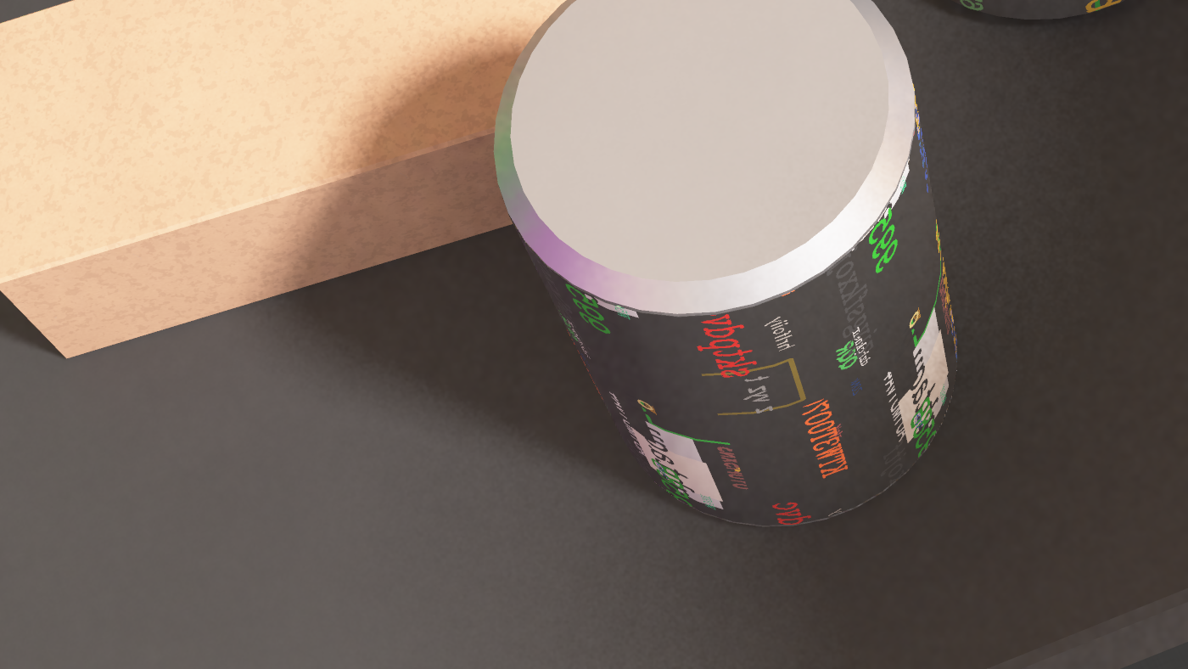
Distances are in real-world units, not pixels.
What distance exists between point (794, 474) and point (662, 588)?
0.150 ft

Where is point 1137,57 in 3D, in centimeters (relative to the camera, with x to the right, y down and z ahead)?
(11.9, -6.0, 52.4)

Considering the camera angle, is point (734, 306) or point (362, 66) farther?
point (362, 66)

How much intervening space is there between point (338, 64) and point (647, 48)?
0.386 feet

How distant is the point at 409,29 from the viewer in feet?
1.70

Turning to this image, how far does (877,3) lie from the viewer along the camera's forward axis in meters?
0.54

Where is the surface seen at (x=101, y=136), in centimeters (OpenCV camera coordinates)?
(-10.7, -4.3, 52.3)

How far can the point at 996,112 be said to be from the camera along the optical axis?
0.53m

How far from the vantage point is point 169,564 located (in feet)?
1.71

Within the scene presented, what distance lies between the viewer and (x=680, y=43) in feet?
1.38

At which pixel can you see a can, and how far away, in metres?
(737, 242), 0.400 metres

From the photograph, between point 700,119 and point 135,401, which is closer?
point 700,119

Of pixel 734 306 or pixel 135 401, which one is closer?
pixel 734 306

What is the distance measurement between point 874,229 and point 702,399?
0.167 ft

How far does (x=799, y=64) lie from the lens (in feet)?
1.35

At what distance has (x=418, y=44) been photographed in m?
0.52

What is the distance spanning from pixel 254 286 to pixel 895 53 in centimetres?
18.3

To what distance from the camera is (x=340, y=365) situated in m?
0.53
